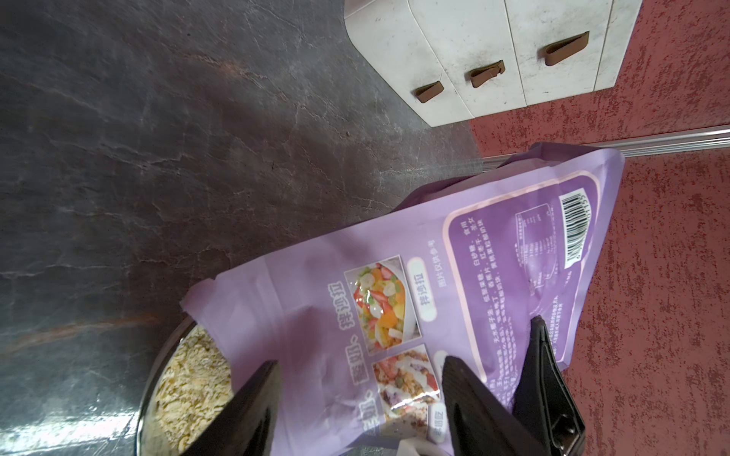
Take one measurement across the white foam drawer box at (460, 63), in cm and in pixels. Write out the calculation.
True size ≈ 29.0 cm
Opposite edges: (369, 63), (621, 63)
Size in the image = 621 - 369 = 252 px
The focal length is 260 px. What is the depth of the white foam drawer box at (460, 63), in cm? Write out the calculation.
Distance from the camera = focal length × true size / size in the image = 260 × 29.0 / 252 = 29.9 cm
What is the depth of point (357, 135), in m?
0.310
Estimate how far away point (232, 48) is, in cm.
19.0
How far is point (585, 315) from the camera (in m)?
0.611
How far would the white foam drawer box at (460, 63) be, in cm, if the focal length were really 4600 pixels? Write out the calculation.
Distance from the camera = focal length × true size / size in the image = 4600 × 29.0 / 252 = 529.4 cm
